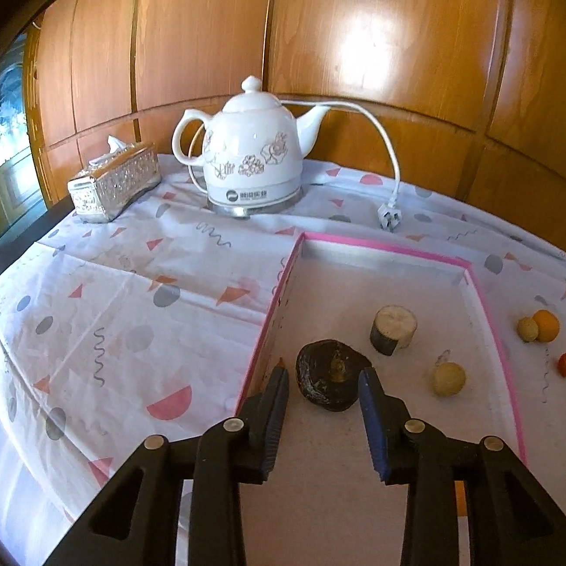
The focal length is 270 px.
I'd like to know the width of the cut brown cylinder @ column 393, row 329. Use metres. Close to 0.033 metres.
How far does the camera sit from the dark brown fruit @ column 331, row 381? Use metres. 0.156 metres or so.
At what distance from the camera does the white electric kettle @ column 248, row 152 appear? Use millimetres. About 283 millimetres.
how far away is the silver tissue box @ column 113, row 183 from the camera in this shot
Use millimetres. 315 millimetres from the camera.
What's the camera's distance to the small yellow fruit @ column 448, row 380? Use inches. Roughly 6.7 inches.
